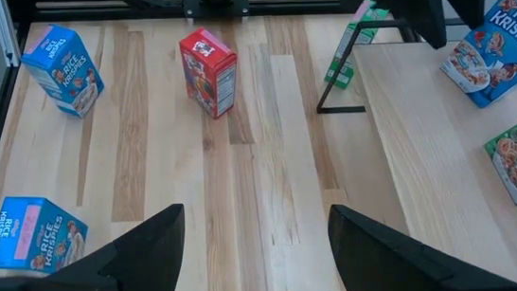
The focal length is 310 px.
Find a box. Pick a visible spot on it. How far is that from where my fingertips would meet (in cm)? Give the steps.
Where the fingertips would meet: pixel (259, 218), depth ≈ 10.9 cm
Box: pixel (57, 60), depth ≈ 40.9 cm
Forward = object depth − fingertip depth = 40.9 − 10.9 = 30.0 cm
Right of the fingertips ≈ -24.3 cm
Down from the fingertips ≈ -16.1 cm
Distance = √(forward² + right² + down²) = √(30.0² + (-24.3)² + (-16.1)²) = 41.8 cm
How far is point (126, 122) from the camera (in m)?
0.508
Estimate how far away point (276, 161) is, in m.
0.486
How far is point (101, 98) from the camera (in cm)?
52.7
